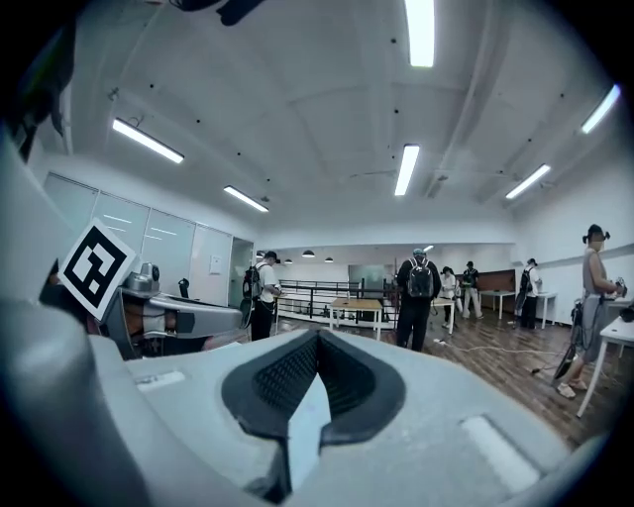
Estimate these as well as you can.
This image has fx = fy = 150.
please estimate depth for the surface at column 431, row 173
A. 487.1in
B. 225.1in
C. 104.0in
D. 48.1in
C.
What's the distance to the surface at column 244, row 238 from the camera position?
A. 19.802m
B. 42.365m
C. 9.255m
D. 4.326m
D.
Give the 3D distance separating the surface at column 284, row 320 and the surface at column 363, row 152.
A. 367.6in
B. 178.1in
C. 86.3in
B.
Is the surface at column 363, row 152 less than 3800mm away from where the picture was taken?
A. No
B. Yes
B.
